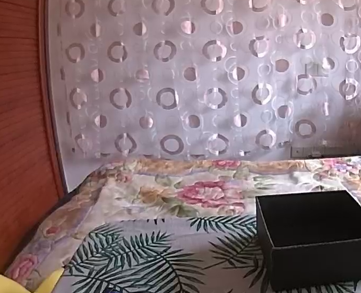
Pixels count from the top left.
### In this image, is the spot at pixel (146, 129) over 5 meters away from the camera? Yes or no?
no

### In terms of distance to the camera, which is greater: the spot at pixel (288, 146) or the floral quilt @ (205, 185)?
the spot at pixel (288, 146)

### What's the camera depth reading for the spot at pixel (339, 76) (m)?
approx. 2.02 meters

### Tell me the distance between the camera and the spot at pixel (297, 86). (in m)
approx. 2.09 meters

